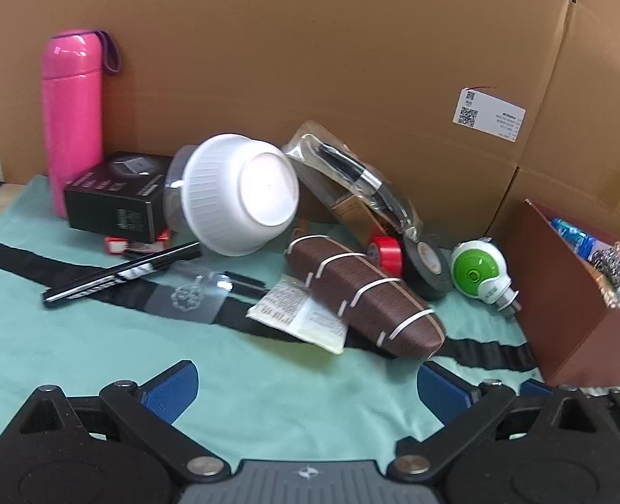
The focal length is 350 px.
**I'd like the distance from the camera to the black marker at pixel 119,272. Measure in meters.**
around 0.244m

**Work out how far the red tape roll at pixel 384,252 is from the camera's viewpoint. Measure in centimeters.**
around 30.5cm

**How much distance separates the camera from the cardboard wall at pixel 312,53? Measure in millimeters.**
around 283mm

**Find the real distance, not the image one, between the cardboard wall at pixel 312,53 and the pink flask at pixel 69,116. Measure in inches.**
around 9.2in

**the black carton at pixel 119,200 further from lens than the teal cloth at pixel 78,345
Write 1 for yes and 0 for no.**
1

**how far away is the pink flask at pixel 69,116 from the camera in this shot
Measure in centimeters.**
around 25.4cm

